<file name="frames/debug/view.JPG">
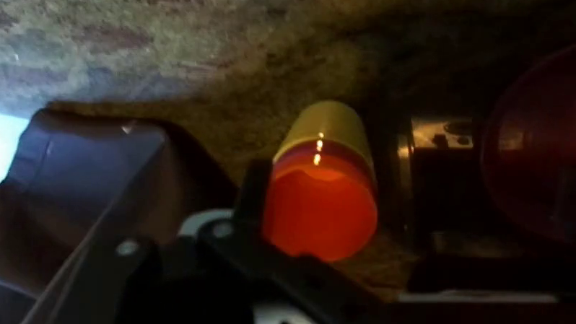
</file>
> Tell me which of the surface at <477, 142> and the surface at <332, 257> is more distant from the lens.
The surface at <477, 142>
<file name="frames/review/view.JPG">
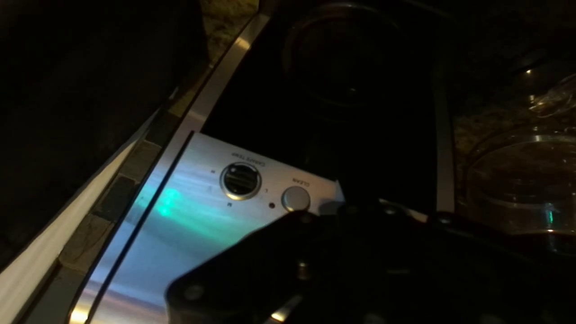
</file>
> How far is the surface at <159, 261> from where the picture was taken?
14.6 centimetres
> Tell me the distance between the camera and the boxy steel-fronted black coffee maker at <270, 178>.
16.5 centimetres
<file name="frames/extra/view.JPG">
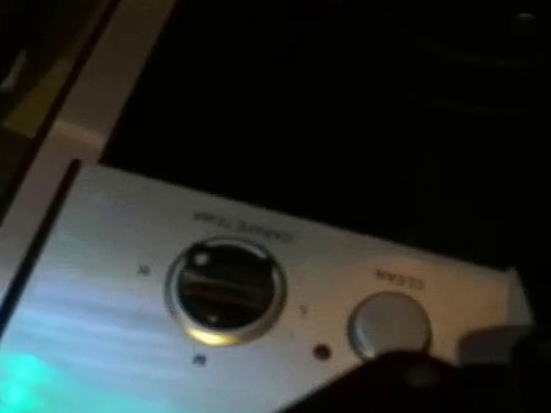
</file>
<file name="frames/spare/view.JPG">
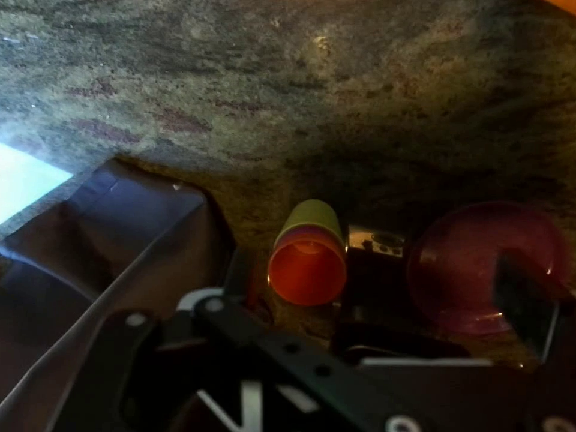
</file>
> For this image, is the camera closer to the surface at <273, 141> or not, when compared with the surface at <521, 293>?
No
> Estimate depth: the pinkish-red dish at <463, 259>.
53.8 centimetres
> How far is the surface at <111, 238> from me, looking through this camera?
54.9 centimetres
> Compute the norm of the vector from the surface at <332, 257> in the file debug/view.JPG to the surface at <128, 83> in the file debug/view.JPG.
22.9 centimetres
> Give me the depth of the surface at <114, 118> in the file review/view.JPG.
33.8 centimetres
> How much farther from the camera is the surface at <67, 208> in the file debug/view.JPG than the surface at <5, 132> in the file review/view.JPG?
23.7 centimetres
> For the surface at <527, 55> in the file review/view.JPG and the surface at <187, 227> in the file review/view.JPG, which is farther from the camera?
The surface at <527, 55> in the file review/view.JPG
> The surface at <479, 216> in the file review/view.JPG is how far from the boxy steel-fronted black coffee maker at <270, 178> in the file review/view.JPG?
40.6 centimetres
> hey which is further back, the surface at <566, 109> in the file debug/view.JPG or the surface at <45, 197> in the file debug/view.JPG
The surface at <45, 197> in the file debug/view.JPG
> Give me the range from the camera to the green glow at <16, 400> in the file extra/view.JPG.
15.9 centimetres
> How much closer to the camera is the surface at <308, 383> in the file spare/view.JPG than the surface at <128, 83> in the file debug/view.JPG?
37.0 centimetres
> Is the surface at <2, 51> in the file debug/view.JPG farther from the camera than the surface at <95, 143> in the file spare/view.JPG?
No
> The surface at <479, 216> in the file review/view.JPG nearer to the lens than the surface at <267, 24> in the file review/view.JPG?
No
